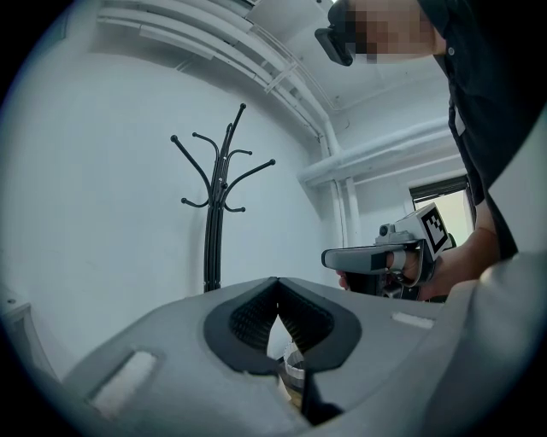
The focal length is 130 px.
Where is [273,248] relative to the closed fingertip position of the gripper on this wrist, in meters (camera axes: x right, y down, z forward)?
(-0.020, 0.234, 0.959)

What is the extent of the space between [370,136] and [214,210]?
76.18 inches

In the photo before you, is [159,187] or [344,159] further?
[344,159]

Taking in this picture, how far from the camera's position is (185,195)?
0.67 m

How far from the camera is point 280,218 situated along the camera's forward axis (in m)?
1.19

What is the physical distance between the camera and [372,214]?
1.36 metres

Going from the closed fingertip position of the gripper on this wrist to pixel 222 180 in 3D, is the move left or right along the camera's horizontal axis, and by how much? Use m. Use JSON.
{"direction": "left", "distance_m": 0.194}

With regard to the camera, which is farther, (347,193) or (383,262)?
(347,193)

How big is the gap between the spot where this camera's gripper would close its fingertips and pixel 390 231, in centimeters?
18.6

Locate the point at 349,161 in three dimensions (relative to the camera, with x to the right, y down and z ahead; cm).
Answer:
(75.6, -54.0, 115.1)

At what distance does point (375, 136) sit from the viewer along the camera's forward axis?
123.9 centimetres

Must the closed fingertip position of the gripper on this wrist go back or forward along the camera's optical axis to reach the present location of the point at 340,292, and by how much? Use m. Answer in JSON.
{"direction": "back", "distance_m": 0.037}

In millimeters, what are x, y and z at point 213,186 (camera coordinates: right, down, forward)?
(-217, -99, 421)

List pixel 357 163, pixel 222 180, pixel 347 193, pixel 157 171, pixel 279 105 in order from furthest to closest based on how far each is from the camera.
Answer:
pixel 279 105 → pixel 347 193 → pixel 357 163 → pixel 157 171 → pixel 222 180

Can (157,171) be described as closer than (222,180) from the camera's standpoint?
No

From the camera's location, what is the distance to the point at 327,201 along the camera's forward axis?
69.52 inches

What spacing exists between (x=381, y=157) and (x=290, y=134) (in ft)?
3.90

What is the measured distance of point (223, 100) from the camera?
95.1 centimetres

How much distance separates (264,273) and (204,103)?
1.51 m

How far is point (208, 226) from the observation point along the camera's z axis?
1.255ft

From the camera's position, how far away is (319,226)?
168.0cm

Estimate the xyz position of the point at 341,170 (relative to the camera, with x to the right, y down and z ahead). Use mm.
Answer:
(745, -504, 1323)

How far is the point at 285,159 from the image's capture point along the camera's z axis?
1438 mm

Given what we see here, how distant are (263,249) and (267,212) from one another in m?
0.32

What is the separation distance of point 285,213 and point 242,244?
1.802 feet

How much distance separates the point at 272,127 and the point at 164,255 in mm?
1612

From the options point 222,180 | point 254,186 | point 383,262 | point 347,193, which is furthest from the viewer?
point 347,193
